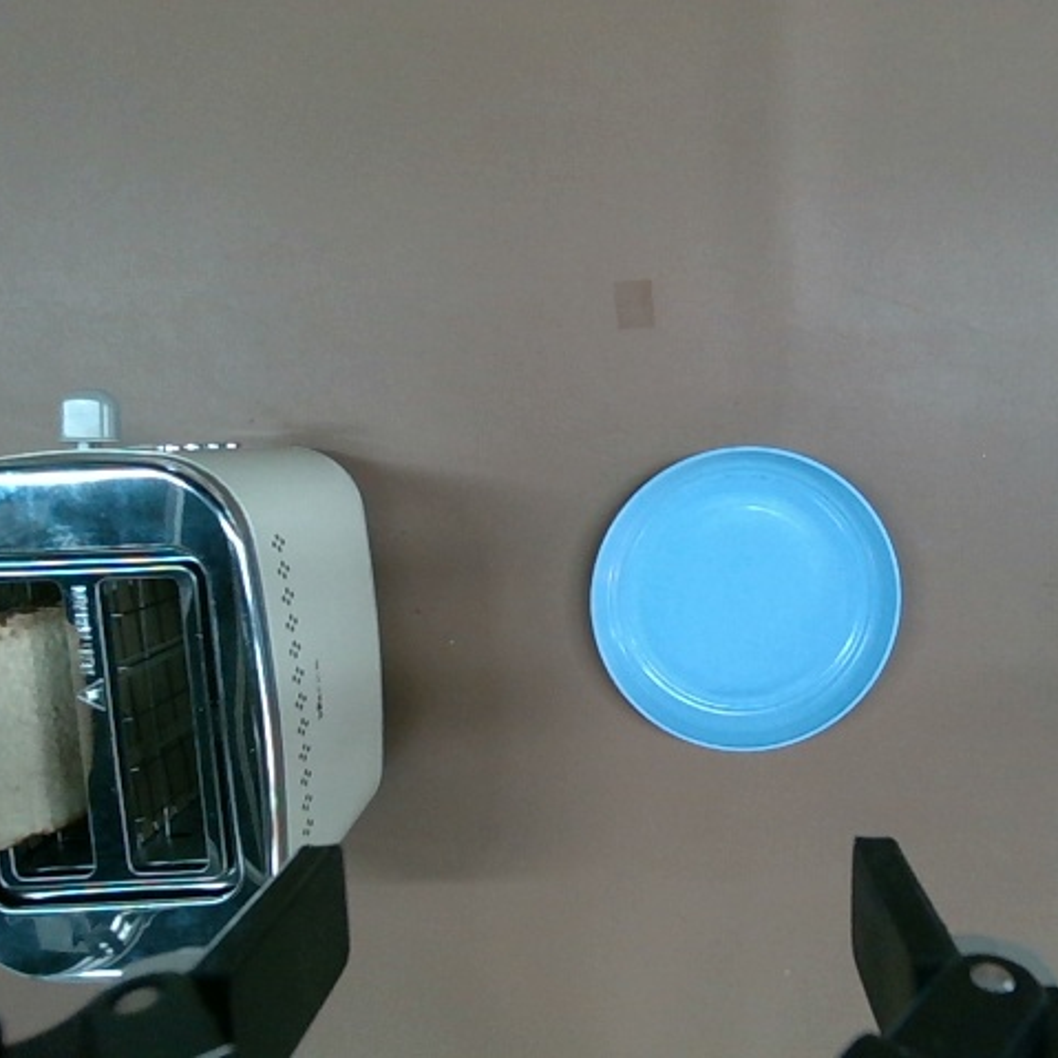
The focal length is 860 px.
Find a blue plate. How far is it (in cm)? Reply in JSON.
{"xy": [747, 582], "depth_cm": 55.8}
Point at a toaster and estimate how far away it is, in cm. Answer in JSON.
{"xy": [206, 566], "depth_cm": 37.4}
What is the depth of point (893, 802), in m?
0.588
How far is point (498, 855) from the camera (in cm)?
58.5
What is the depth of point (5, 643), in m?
0.364
